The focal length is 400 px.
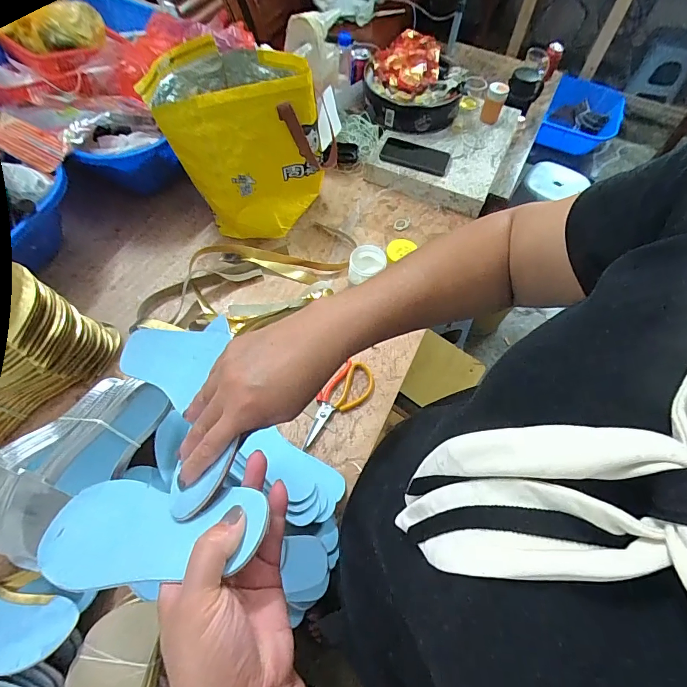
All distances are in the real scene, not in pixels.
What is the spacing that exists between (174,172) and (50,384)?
1.591 ft

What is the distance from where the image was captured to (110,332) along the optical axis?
0.751 metres

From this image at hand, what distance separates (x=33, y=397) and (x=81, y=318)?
15.0cm

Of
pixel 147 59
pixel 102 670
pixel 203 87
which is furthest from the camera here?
pixel 147 59

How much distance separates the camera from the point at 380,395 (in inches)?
28.65

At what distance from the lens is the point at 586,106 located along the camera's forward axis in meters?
2.175

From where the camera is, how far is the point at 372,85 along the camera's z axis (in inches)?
40.76

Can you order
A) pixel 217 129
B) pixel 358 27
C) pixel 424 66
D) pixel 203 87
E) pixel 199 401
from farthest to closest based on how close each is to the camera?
1. pixel 358 27
2. pixel 424 66
3. pixel 203 87
4. pixel 217 129
5. pixel 199 401

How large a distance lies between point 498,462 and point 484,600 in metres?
0.050

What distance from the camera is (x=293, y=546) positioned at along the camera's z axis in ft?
1.663

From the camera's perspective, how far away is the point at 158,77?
72.1 centimetres

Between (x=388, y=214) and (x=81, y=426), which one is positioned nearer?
(x=81, y=426)

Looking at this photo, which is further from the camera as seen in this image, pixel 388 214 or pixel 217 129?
pixel 388 214

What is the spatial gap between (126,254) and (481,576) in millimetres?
918

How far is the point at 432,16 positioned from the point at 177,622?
2.855m

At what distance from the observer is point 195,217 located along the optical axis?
3.048ft

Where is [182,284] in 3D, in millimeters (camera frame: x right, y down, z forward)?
(-327, -121, 804)

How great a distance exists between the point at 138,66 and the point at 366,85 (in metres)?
0.534

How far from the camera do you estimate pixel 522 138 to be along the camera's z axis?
147.5cm

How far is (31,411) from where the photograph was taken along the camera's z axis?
66.3cm

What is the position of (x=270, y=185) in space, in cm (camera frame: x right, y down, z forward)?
(-15.0, -32.7, 81.7)

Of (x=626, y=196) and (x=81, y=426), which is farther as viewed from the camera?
(x=81, y=426)

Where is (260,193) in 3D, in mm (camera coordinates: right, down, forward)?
(-171, -308, 813)
